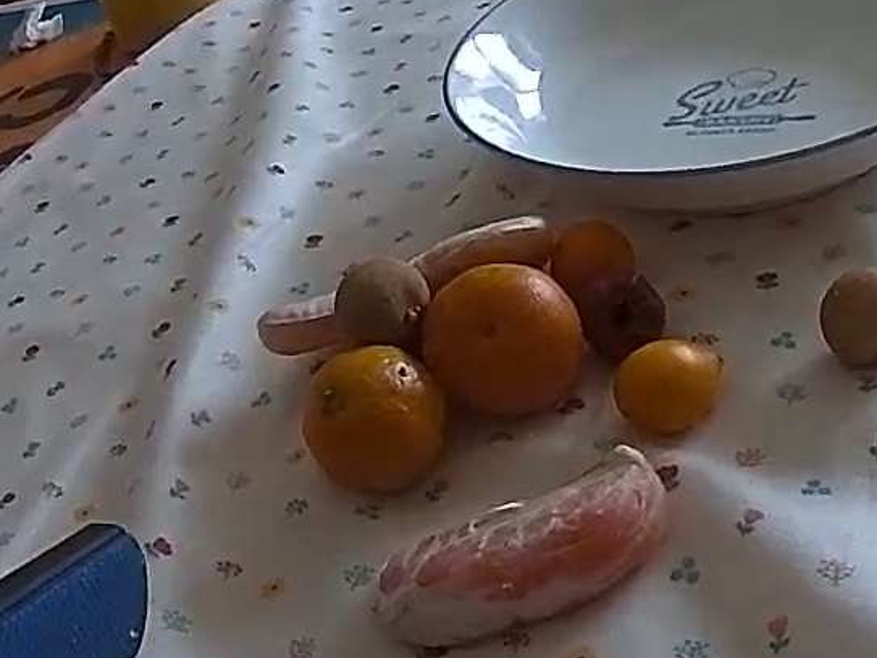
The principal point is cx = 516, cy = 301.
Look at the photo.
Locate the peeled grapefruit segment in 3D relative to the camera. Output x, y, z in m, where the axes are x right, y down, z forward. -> (0.000, 0.070, 0.270)
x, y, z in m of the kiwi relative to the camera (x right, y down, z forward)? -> (-0.040, 0.015, 0.332)
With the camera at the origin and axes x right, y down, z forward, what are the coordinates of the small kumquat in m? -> (0.037, 0.036, 0.309)
